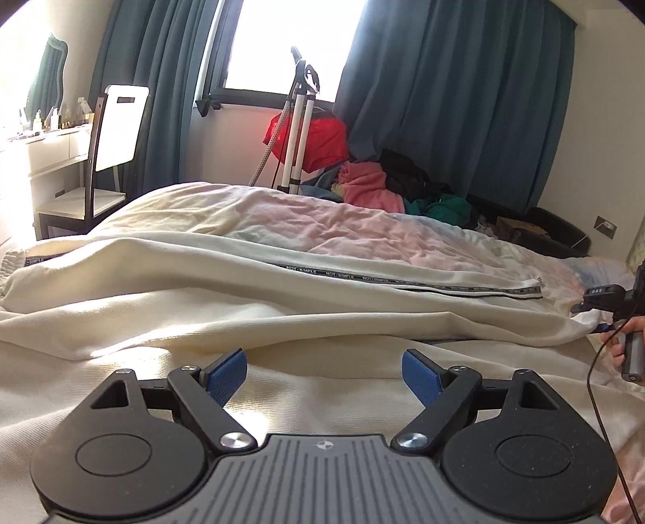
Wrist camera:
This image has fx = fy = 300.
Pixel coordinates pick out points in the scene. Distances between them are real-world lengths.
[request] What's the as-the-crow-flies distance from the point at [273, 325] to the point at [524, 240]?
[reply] roughly 1.37 m
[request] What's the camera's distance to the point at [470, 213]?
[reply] roughly 1.31 m
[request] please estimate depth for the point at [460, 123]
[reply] roughly 1.50 m
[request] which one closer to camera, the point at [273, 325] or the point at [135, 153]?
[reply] the point at [273, 325]
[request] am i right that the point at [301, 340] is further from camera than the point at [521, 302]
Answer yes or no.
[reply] no
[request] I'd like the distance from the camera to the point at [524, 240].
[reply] roughly 1.18 m
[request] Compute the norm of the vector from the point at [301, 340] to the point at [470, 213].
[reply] roughly 1.34 m
